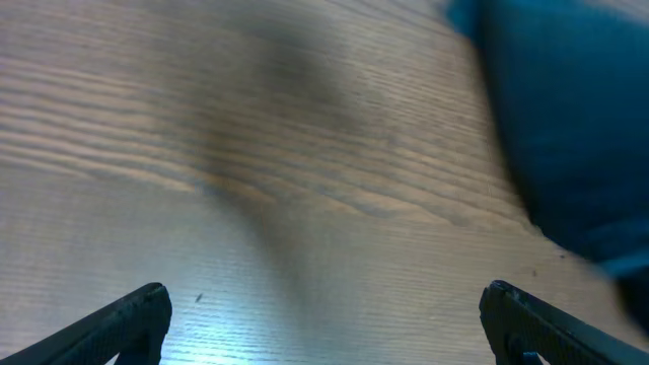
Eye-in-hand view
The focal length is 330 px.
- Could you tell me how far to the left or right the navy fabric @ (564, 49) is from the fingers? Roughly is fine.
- 27 cm right
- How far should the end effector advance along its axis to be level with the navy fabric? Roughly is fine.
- 32 cm
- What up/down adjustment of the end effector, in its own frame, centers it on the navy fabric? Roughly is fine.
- 5 cm up
